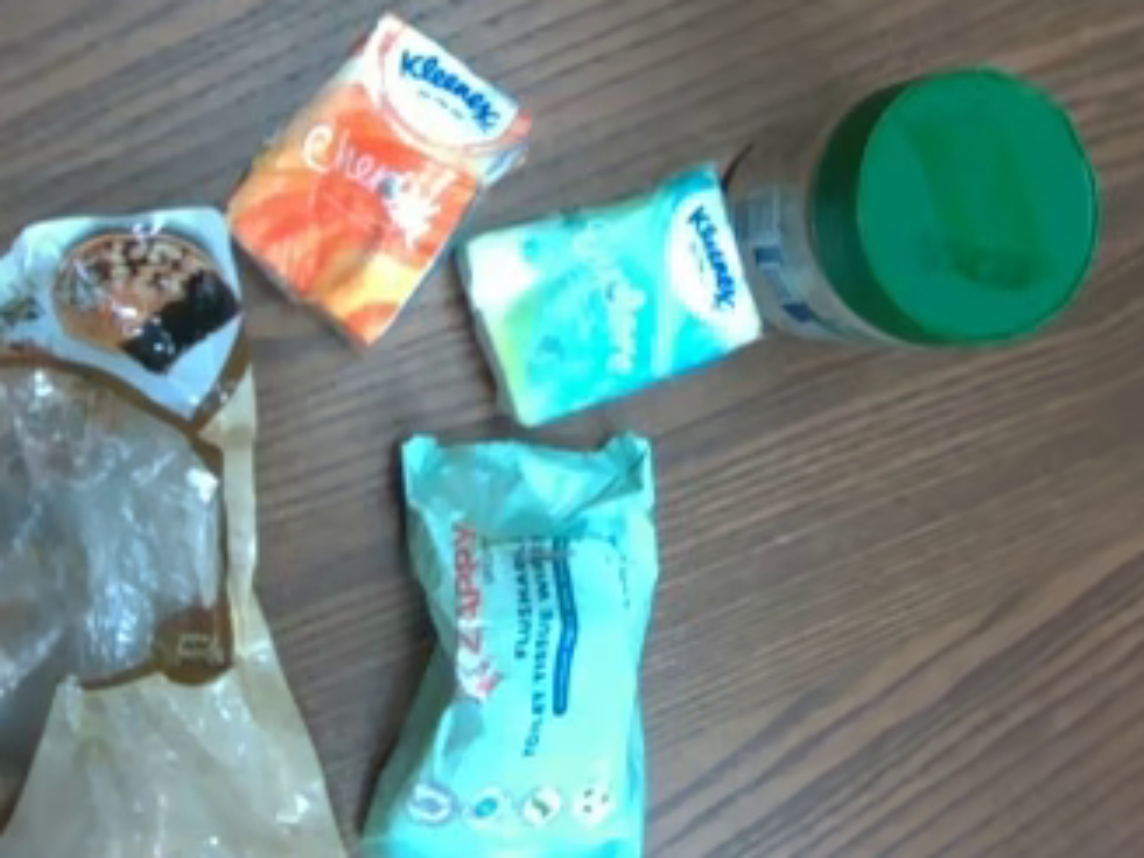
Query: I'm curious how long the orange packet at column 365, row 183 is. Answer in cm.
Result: My estimate is 7.2 cm.
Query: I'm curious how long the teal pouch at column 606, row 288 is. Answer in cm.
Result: My estimate is 7.3 cm.
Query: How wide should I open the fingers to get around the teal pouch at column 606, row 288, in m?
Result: Best guess: 0.050 m.
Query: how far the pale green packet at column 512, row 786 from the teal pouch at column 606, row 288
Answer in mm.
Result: About 133 mm apart.
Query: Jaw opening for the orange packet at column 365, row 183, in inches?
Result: Around 1.9 in across.
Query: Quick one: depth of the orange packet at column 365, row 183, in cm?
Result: Depth: 28.8 cm.
